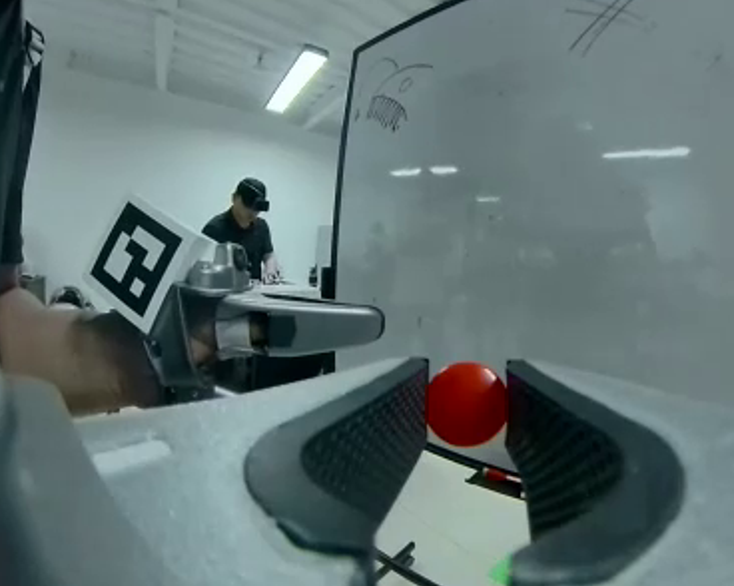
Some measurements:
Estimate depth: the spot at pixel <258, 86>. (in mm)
2830 millimeters
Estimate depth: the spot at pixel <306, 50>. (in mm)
1692 millimeters
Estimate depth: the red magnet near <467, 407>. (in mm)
110 millimeters
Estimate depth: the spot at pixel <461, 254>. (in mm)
462 millimeters
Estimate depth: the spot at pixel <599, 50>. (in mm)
242 millimeters
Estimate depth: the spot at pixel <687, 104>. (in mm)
177 millimeters
